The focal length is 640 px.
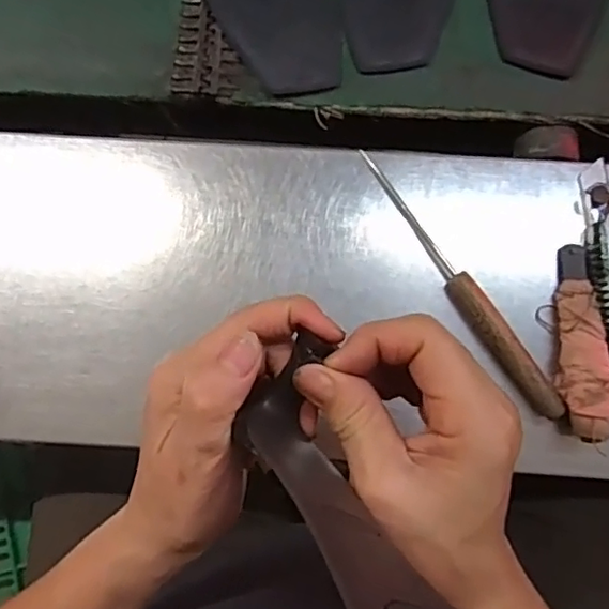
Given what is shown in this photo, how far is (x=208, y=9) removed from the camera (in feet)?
1.462

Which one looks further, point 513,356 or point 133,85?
point 133,85

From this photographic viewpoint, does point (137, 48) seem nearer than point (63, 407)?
No

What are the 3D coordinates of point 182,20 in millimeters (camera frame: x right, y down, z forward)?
(-87, -203, 447)

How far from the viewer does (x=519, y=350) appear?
1.261 ft

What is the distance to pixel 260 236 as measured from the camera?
408 millimetres

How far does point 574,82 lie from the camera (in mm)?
438

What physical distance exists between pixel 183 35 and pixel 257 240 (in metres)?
0.164

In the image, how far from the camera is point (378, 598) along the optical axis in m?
0.179

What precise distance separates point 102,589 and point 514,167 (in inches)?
13.21

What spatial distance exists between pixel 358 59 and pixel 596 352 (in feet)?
0.818

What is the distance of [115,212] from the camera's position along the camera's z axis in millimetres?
409

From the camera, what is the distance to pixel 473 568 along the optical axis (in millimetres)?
253

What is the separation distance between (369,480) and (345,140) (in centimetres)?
27.1

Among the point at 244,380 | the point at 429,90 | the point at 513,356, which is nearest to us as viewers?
the point at 244,380

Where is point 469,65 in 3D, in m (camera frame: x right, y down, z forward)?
(0.115, -0.167, 0.439)

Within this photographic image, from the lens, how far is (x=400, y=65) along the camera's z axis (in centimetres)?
44.2

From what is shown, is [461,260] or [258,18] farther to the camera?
[258,18]

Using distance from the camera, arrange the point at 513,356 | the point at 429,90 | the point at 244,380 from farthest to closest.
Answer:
the point at 429,90, the point at 513,356, the point at 244,380

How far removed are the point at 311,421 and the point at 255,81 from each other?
0.266 m

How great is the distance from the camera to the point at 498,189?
412 mm

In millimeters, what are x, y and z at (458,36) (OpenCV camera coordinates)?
(109, -189, 443)

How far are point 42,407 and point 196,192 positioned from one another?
0.541 ft
